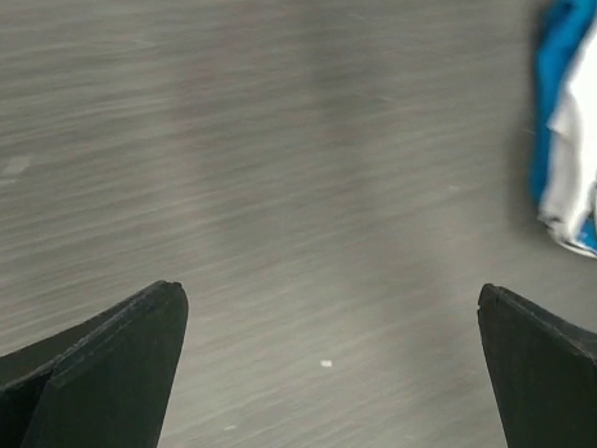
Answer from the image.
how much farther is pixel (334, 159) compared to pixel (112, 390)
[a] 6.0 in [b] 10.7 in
b

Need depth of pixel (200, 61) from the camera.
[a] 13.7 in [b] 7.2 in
a

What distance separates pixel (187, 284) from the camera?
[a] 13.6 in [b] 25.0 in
a

